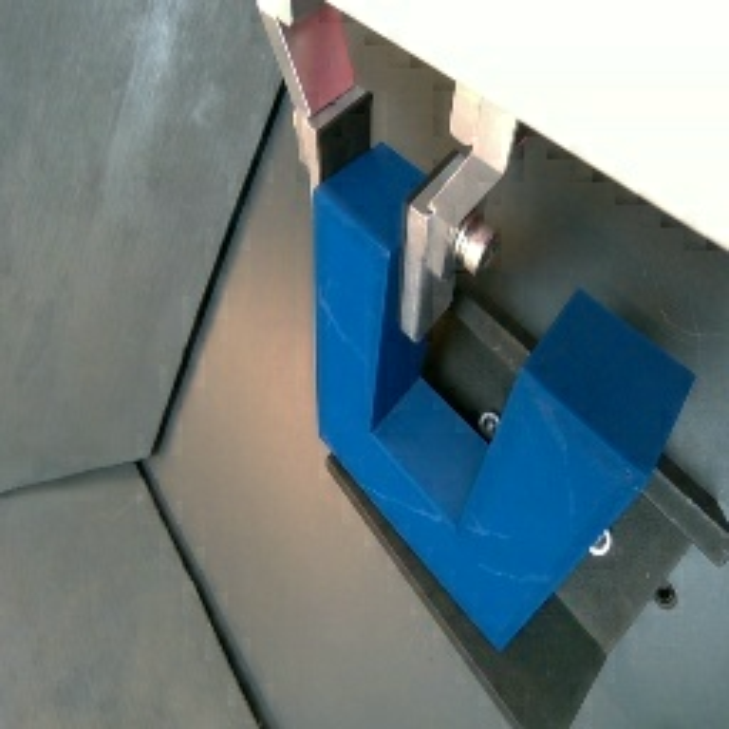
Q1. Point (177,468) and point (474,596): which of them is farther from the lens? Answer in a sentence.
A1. Out of point (177,468) and point (474,596), the one further from the camera is point (177,468).

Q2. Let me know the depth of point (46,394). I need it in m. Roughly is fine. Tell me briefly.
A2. The picture puts point (46,394) at a depth of 0.32 m.

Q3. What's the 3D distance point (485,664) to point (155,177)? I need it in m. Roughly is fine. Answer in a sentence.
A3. Measured in 3D, the distance from point (485,664) to point (155,177) is 0.27 m.

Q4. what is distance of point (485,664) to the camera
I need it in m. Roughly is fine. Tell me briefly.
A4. Looking through the camera, point (485,664) is about 0.16 m away.

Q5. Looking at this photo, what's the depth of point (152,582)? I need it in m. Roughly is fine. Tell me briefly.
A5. Point (152,582) has a depth from the camera of 0.31 m.

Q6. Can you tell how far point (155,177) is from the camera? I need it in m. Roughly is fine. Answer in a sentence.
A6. From the viewpoint of this photo, point (155,177) is 0.28 m away.

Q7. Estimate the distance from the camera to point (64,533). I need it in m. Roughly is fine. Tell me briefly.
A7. The camera is separated from point (64,533) by 0.33 m.

